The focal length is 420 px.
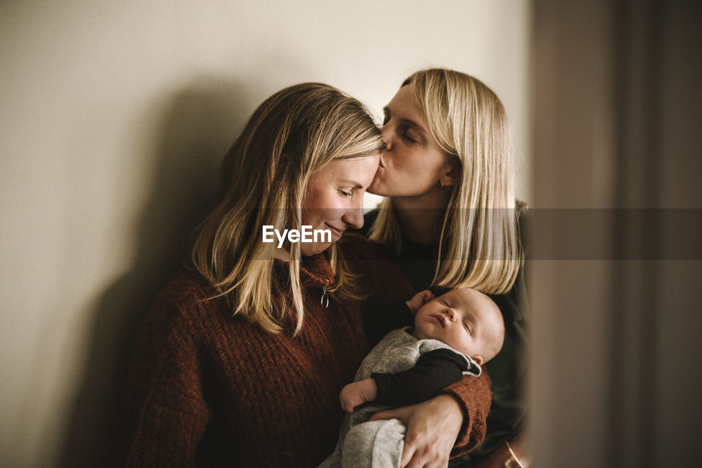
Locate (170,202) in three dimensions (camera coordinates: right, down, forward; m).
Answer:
(-0.39, -0.07, 0.90)

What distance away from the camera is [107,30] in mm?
751

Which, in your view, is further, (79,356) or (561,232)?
(561,232)

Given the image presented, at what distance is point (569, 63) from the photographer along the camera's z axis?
105 centimetres

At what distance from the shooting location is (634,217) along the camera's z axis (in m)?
0.91

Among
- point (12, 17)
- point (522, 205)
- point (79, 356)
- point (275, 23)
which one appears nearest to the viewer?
point (12, 17)

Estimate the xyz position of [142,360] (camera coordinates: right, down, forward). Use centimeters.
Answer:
(-37, 23, 75)

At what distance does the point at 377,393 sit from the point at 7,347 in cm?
62

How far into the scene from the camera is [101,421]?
0.81 m

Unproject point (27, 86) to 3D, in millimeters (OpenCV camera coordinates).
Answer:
(-509, -232, 659)

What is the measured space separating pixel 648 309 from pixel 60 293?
1159 mm

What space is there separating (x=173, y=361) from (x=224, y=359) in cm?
9

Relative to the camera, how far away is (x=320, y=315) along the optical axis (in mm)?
918

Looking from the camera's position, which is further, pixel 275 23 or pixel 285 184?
pixel 275 23

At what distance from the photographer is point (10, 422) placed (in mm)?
687

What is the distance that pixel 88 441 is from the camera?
80 centimetres

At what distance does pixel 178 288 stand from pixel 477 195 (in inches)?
29.5

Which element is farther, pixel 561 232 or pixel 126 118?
pixel 561 232

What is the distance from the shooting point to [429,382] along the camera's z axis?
2.52 feet

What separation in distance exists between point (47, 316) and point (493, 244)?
0.99 m

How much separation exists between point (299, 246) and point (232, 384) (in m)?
0.29

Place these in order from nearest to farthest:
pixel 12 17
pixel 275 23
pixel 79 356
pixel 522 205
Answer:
pixel 12 17, pixel 79 356, pixel 275 23, pixel 522 205

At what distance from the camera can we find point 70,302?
2.43 feet
